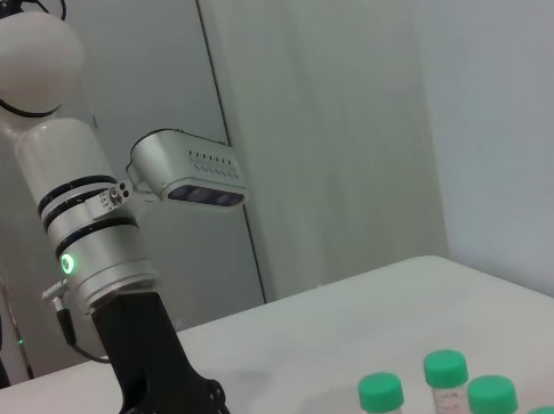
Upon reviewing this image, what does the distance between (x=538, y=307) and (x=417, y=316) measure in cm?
11.3

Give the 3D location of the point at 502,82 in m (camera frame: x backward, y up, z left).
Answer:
(-0.673, 0.122, -0.221)

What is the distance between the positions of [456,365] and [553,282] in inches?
16.05

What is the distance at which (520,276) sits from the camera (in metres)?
0.73

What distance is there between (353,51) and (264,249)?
31.26 inches

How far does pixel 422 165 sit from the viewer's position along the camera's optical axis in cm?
102.7

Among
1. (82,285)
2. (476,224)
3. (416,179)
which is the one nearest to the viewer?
(82,285)

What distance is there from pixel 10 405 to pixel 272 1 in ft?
3.07

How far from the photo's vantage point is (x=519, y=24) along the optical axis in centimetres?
63.1

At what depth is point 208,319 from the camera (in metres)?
1.86

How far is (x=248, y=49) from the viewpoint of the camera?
4.992 feet

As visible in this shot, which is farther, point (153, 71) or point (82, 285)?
point (153, 71)

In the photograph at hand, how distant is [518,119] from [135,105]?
122.2 cm

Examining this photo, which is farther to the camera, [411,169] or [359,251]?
[359,251]

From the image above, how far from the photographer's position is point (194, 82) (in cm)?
174.0

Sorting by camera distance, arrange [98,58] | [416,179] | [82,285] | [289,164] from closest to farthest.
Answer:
[82,285], [416,179], [289,164], [98,58]

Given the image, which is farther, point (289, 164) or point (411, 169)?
point (289, 164)

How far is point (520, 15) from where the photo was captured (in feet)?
2.06

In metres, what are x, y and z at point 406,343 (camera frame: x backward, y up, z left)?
(-0.627, -0.124, -0.117)

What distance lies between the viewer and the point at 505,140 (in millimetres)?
691

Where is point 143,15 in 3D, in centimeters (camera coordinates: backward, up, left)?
(-169.2, 46.7, 32.4)

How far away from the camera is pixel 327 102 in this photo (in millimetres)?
1252

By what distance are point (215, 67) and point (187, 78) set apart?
0.08 meters
